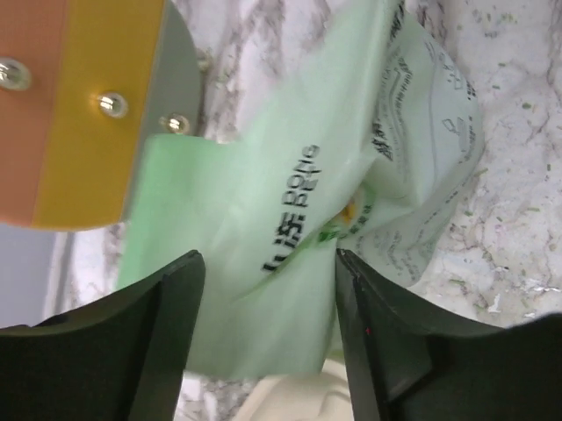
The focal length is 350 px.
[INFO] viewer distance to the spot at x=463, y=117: 20.9 cm
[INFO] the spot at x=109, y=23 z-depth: 26.7 cm
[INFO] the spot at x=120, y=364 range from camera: 7.5 cm
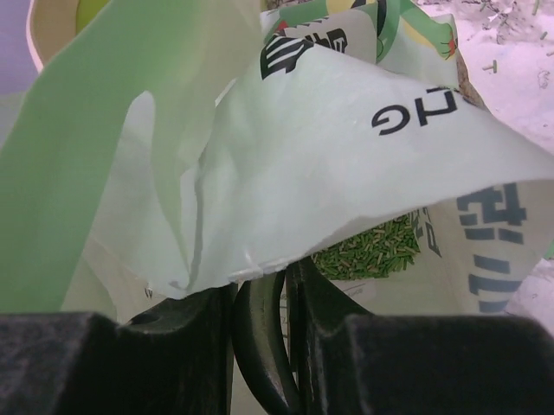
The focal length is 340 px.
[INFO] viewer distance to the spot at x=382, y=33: 17.4 cm
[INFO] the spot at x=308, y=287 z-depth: 9.5 cm
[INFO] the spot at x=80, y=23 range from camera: 48.2 cm
